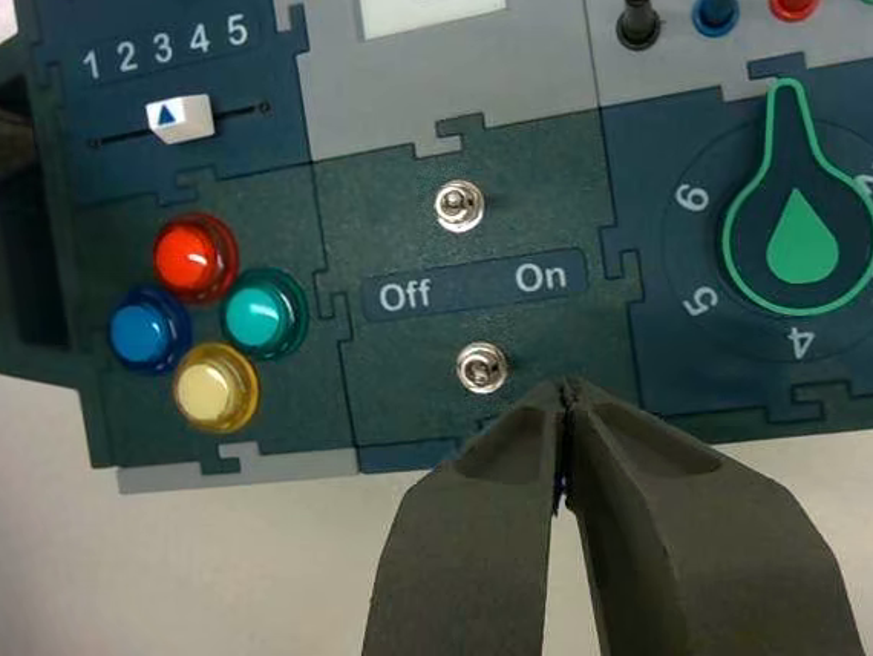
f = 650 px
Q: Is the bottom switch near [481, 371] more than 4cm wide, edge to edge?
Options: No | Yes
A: No
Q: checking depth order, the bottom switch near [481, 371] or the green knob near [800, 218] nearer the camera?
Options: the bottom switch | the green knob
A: the green knob
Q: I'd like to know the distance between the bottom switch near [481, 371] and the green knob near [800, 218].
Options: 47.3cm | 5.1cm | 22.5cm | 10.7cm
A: 10.7cm
